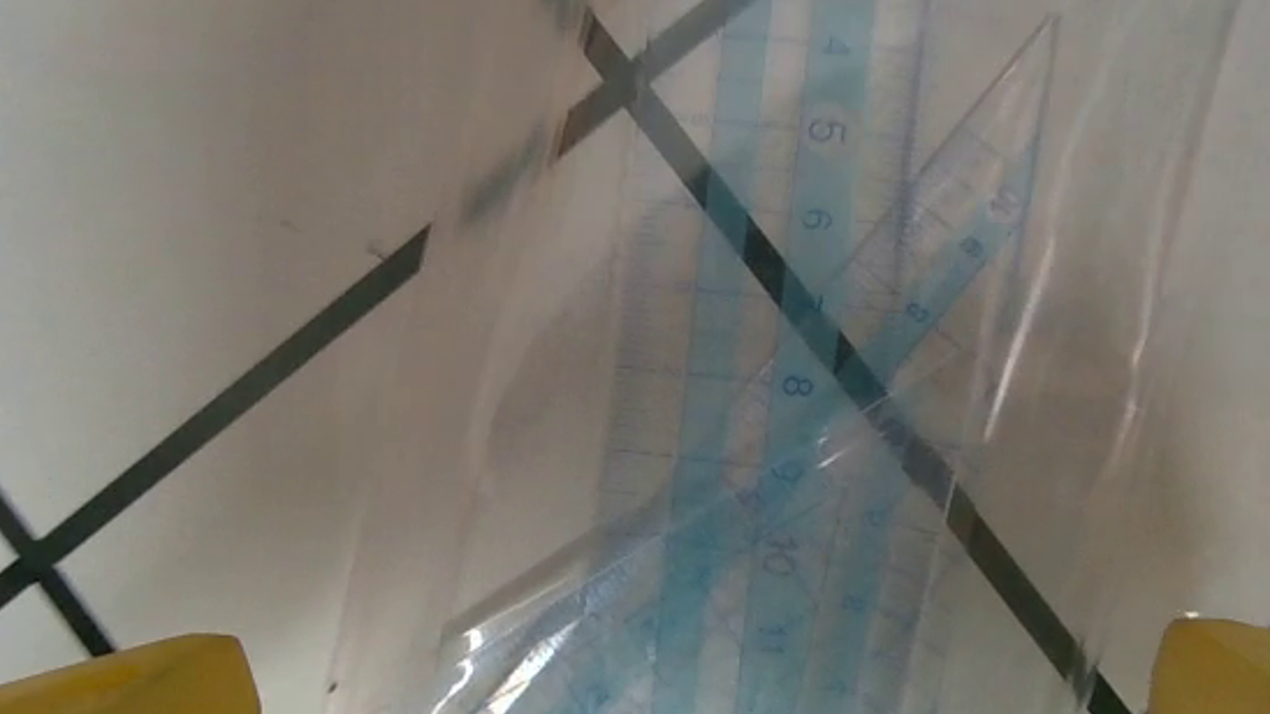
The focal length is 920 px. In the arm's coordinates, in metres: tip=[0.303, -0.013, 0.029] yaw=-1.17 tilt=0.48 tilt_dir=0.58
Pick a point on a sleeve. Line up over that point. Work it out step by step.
Sleeve: pixel (821, 474)
Going straight down, the gripper lands at: (712, 624)
Gap right in the picture ≈ 0.013 m
Gap up in the picture ≈ 0.018 m
Picture right, in the arm's axes = (cos(yaw), sin(yaw)) = (cos(-1.17), sin(-1.17)) = (0.390, -0.921)
Picture up, in the arm's axes = (-sin(yaw), cos(yaw)) = (0.921, 0.390)
Move = gap right * picture right + gap up * picture up = 0.013 * (0.390, -0.921) + 0.018 * (0.921, 0.390) = (0.022, -0.005) m
Target = tip + move = (0.303, -0.013) + (0.022, -0.005) = (0.325, -0.018) m
Distance to move = sqrt(0.022^2 + (-0.005)^2) = 0.023 m
Lined up before moving (within 0.02 m)? 0.023 >= 0.02, so no
